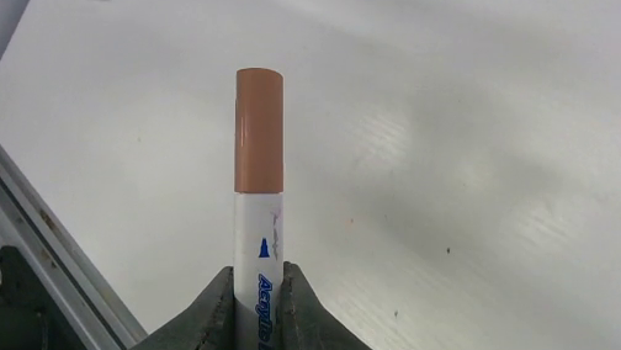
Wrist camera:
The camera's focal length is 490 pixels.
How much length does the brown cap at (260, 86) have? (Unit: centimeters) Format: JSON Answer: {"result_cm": 3.1}
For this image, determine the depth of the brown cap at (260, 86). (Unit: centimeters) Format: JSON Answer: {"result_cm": 12.1}
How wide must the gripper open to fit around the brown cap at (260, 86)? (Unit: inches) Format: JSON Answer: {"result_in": 0.5}
